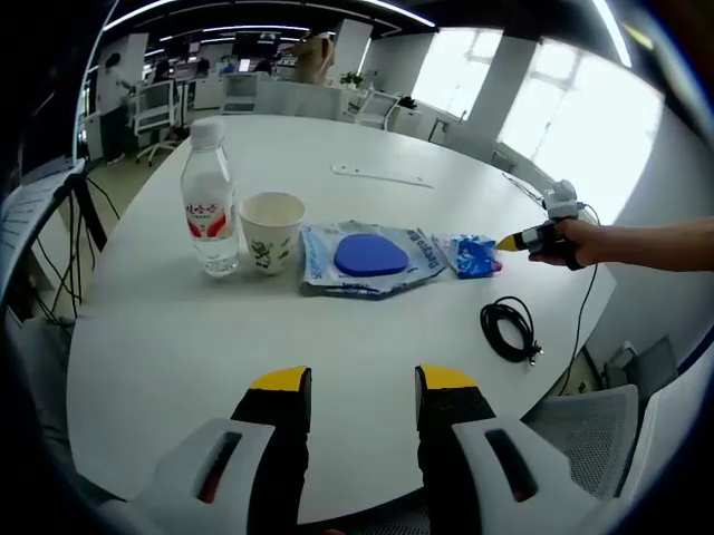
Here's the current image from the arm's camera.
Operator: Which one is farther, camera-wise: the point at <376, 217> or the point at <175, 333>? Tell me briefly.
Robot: The point at <376, 217> is farther.
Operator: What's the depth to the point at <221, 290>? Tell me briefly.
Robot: The camera is 9.2 in from the point at <221, 290>.
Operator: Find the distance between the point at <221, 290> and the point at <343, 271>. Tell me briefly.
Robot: I get 6.0 in.
